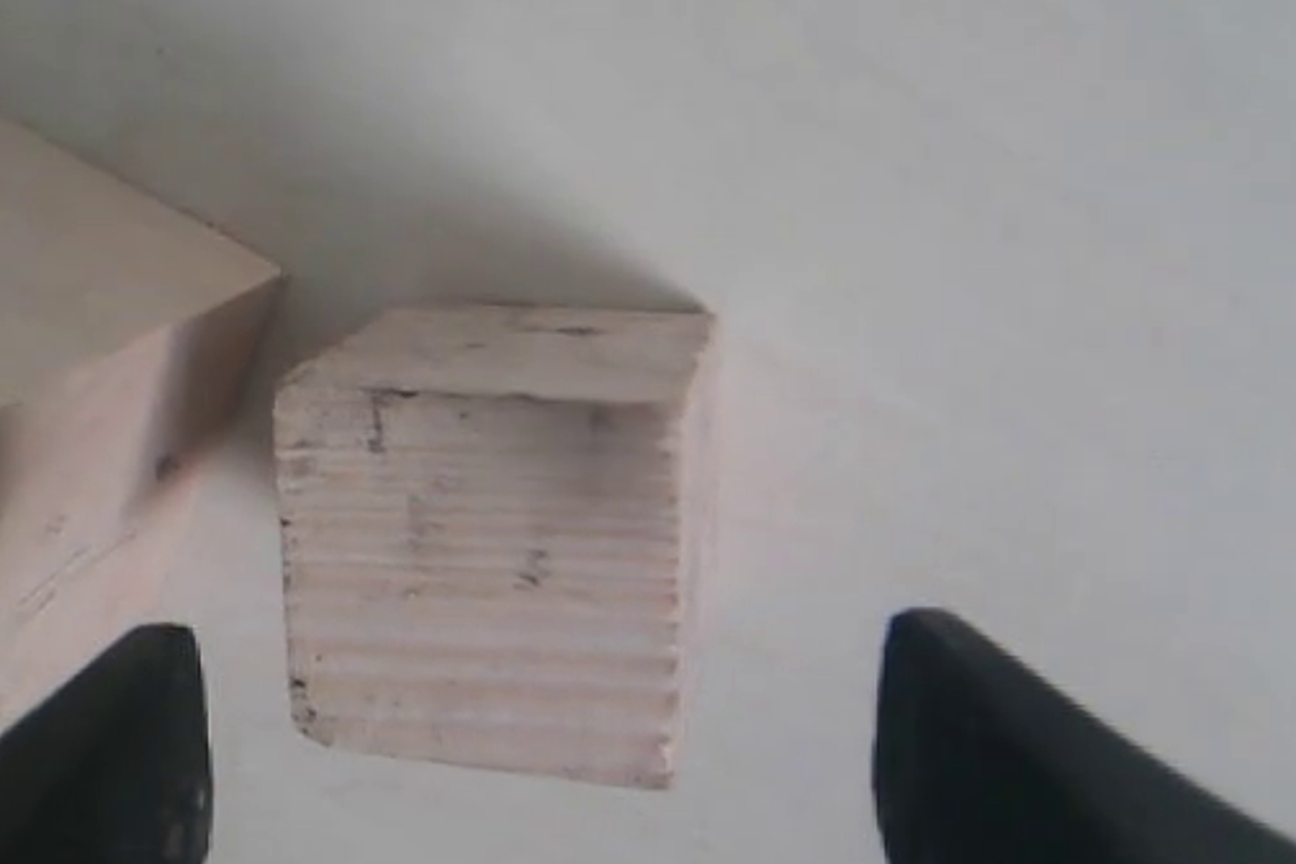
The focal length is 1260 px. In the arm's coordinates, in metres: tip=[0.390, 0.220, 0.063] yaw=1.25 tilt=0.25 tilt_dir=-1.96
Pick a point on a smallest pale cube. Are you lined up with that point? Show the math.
Smallest pale cube: at (492, 466)
Spot straight below the gripper: (601, 556)
Error right in the image: about -0.013 m
Error up in the image: about 0.009 m
Image right, in the arm's axes = (cos(yaw), sin(yaw)) = (cos(1.25), sin(1.25)) = (0.315, 0.949)
Image up, in the arm's axes = (-sin(yaw), cos(yaw)) = (-0.949, 0.315)
Move = error right * image right + error up * image up = -0.013 * (0.315, 0.949) + 0.009 * (-0.949, 0.315) = (-0.013, -0.010) m
Goal = tip + move = (0.390, 0.220) + (-0.013, -0.010) = (0.377, 0.210) m
Distance to move = sqrt((-0.013)^2 + (-0.010)^2) = 0.016 m
Lined up (within 0.02 m)? 0.016 < 0.02, so yes
